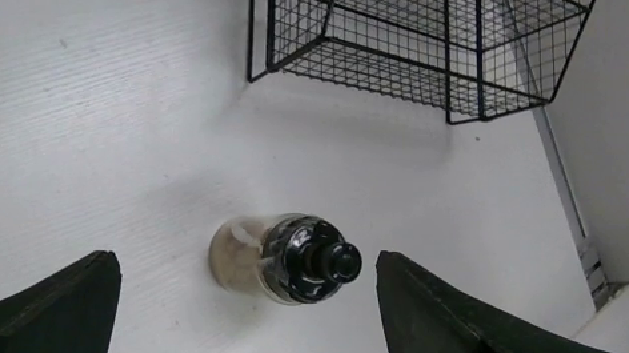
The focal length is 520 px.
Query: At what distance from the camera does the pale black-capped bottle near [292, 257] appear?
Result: 33.1 cm
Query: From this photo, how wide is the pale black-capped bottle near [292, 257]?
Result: 5.9 cm
